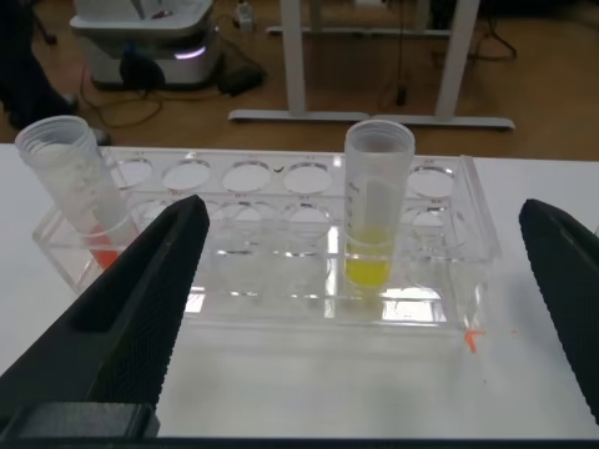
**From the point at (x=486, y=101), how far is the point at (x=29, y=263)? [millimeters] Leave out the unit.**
1891

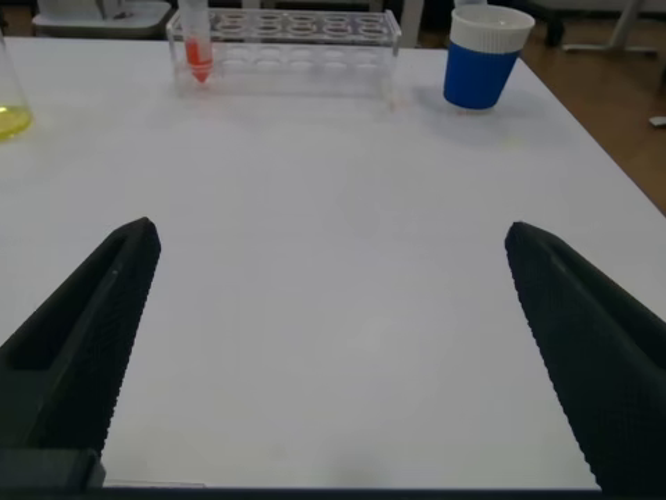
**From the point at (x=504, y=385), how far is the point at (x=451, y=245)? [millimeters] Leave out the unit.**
115

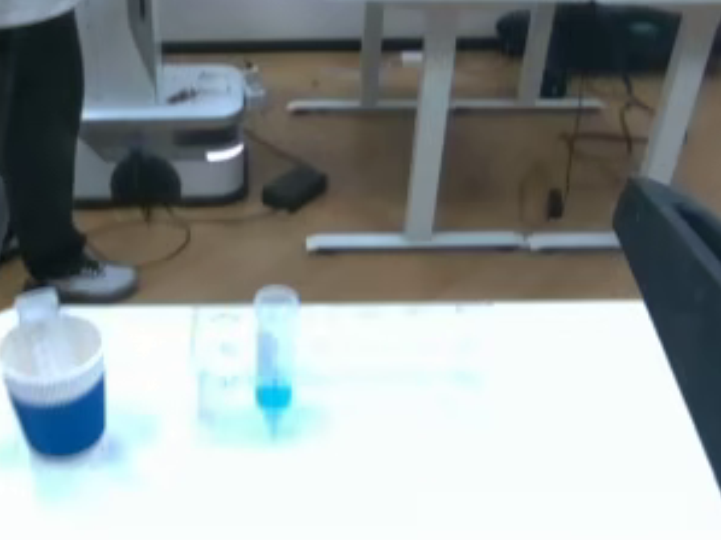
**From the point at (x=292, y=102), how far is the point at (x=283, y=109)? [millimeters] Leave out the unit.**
61

